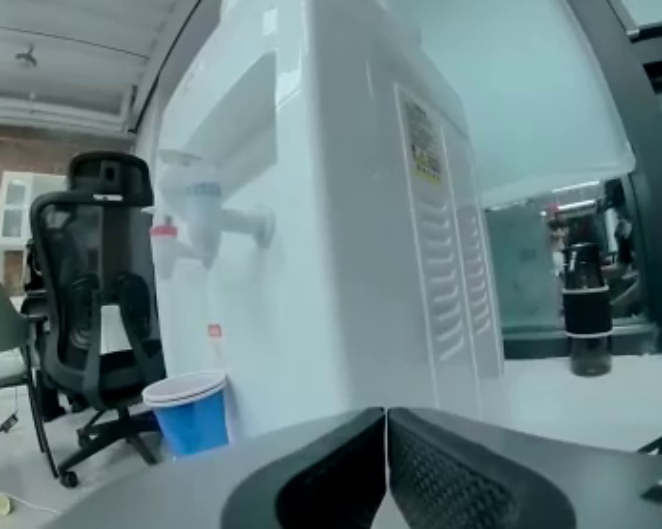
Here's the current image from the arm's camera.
I wonder if the dispenser located at (321, 186) is further away from the camera than the surface at (386, 37). Write 1 for yes and 0 for no. Answer: 0
Tell me the distance from the viewpoint to the surface at (287, 182). Answer: 0.136 m
Calculate the distance from the surface at (609, 302) to the dispenser located at (321, 186). Answer: 0.562 m
